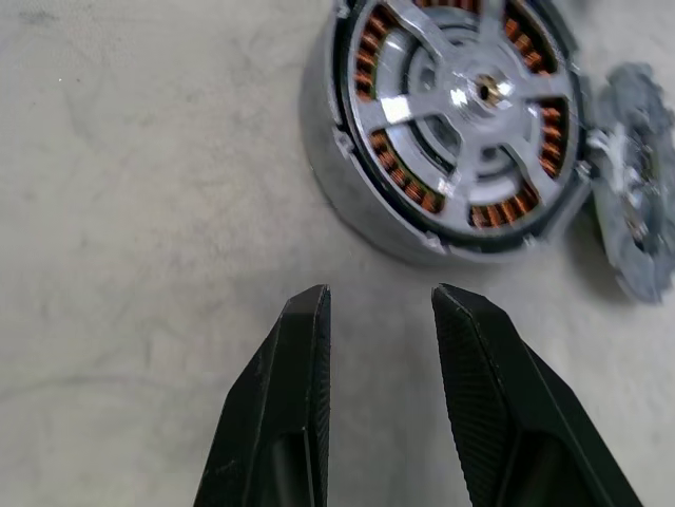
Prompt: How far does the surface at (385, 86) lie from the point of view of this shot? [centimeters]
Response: Its depth is about 10.7 cm.

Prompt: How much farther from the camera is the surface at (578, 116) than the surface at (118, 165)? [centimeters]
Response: 2.8 cm more distance.

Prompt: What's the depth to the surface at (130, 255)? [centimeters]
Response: 9.8 cm.

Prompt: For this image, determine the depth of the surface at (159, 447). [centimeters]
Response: 9.5 cm, roughly.

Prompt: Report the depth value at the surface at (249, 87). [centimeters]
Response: Maybe 11.5 cm.

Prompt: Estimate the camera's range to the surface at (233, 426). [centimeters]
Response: Roughly 6.1 cm from the viewpoint.

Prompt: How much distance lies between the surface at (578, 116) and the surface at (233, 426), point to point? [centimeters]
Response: Around 13.3 cm, point to point.

